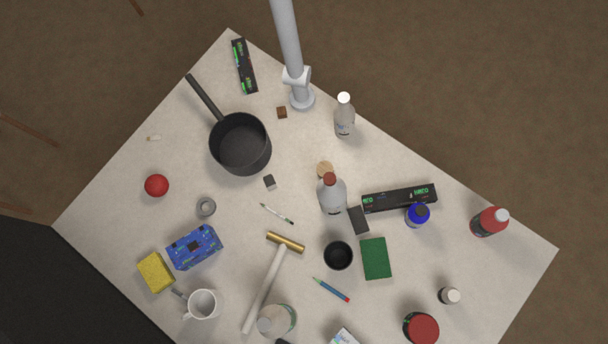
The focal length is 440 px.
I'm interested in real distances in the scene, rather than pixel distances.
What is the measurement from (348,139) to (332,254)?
13.42 inches

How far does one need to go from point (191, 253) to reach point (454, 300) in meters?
0.68

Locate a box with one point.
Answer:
(193, 247)

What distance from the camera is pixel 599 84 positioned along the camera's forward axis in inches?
87.32

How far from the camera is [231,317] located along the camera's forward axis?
1206mm

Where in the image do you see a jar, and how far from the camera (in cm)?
[420,328], 105.8 cm

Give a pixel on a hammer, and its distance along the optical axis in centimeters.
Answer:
(270, 275), 120.2 centimeters

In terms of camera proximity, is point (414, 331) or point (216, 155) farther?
point (216, 155)

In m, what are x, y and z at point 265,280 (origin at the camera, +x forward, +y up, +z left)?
(1.200, -0.295, 0.104)

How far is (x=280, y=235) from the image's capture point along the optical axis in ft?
4.06

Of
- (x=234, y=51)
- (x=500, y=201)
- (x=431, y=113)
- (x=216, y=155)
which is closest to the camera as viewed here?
(x=216, y=155)

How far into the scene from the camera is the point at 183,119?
138.4cm

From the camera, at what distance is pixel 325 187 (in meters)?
1.02

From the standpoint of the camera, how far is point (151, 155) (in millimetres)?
1360

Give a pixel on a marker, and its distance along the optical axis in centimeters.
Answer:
(333, 290), 118.8 centimeters

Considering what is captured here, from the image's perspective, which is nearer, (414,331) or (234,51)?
(414,331)

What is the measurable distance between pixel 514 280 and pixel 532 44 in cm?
162.4

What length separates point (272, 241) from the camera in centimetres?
123.5

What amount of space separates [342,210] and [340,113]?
10.16 inches

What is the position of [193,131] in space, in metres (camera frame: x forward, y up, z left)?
(1.369, 0.126, 0.344)

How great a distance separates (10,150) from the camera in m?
2.44
